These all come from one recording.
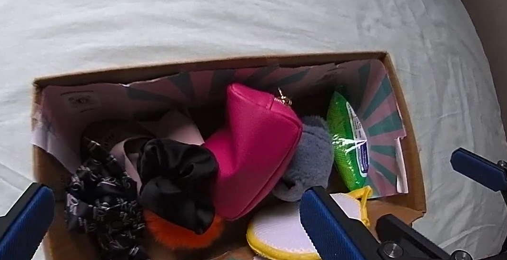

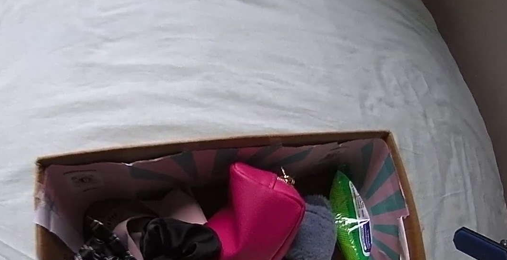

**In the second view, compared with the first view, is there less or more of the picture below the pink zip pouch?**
Less

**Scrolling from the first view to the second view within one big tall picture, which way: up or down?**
Up

